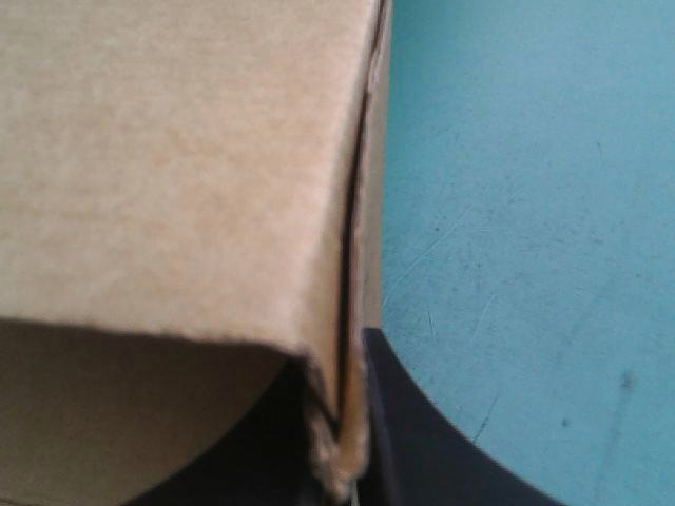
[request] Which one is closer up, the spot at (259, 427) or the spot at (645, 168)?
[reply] spot at (259, 427)
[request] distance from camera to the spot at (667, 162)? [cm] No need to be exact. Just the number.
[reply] 31
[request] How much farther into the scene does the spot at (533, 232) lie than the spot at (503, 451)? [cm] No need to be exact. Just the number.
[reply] 5
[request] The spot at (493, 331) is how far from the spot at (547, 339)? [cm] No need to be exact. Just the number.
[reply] 3
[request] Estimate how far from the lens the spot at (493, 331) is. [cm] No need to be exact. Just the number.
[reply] 27
